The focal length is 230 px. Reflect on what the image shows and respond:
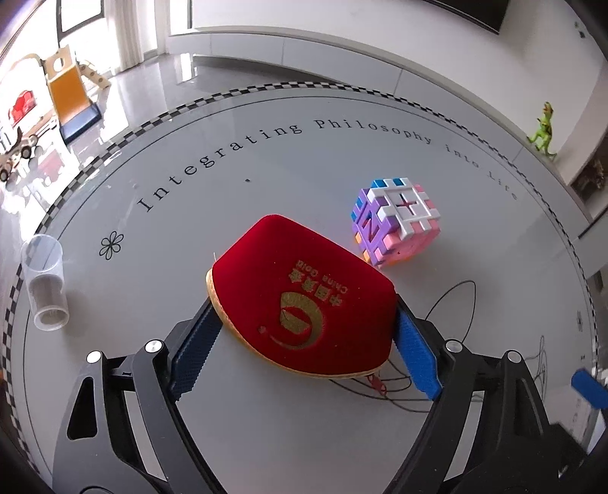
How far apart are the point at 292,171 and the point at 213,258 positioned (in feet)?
0.31

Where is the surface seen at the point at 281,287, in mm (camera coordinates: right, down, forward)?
(-10, 18, 96)

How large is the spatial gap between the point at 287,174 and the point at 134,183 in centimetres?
13.5

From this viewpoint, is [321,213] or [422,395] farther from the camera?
[321,213]

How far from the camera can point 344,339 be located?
0.308ft

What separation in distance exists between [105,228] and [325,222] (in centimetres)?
17.2

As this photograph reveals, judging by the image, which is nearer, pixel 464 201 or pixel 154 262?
pixel 154 262

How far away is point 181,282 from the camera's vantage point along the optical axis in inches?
4.88

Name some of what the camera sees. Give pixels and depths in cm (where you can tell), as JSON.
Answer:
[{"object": "round white table", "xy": [266, 175], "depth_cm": 17.7}, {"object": "pastel block cube", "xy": [395, 220], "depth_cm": 11.7}, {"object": "red velvet pouch", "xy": [304, 304], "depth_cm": 9.5}, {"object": "clear plastic tube", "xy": [46, 281]}]

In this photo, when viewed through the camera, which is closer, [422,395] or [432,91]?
[422,395]

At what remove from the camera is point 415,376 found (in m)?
0.07

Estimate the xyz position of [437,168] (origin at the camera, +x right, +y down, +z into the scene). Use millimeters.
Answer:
(145, -82, 220)

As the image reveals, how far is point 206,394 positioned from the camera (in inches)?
3.70

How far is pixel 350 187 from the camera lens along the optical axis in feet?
0.59

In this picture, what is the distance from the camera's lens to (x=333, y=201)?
0.17 meters

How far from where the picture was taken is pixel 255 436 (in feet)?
0.28

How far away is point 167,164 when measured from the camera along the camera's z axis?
6.83 inches

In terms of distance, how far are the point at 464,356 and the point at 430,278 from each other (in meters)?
0.09
